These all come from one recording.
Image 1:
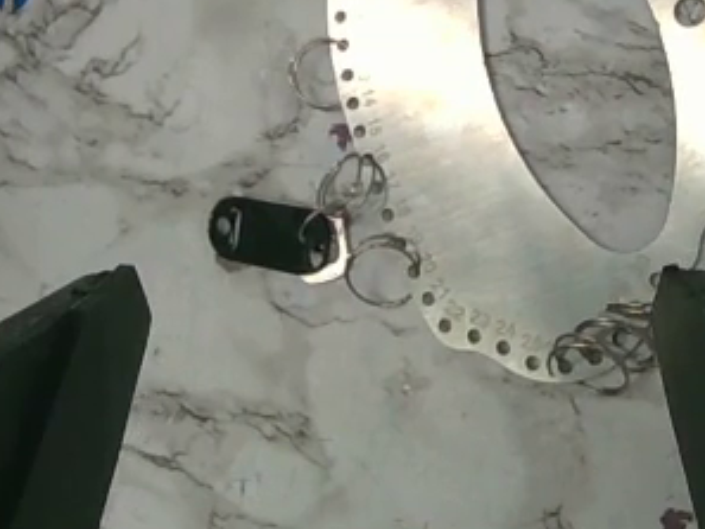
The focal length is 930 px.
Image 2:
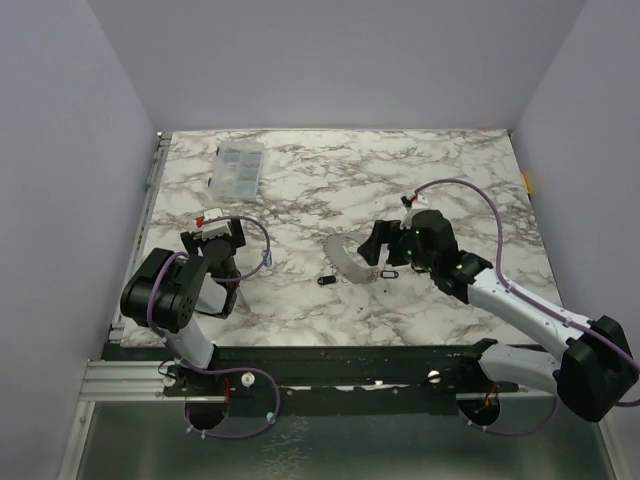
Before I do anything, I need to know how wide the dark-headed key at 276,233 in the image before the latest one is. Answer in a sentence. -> Edge to edge, the dark-headed key at 276,233 in the image before the latest one spans 0.9 inches.
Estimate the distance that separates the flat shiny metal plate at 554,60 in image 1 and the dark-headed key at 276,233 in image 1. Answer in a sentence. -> The 3D distance between the flat shiny metal plate at 554,60 in image 1 and the dark-headed key at 276,233 in image 1 comes to 4.2 inches.
